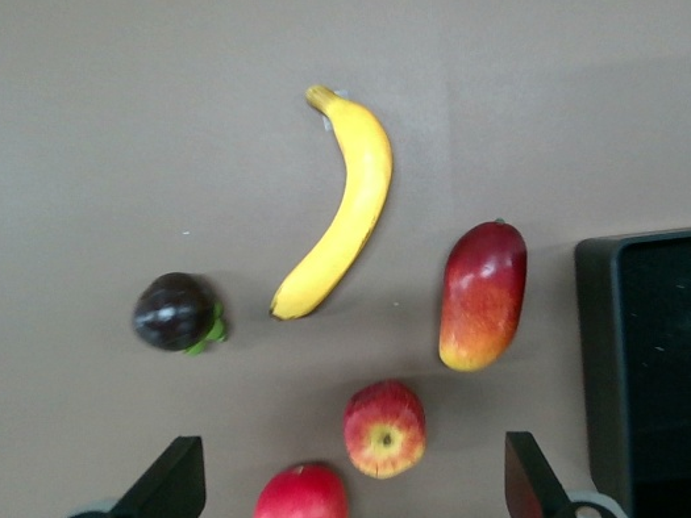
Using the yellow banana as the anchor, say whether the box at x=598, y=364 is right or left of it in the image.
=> right
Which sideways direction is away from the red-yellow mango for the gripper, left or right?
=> left
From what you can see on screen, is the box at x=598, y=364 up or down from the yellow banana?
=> down
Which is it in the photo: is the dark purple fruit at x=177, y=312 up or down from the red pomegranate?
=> up
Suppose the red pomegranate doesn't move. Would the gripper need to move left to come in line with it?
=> yes
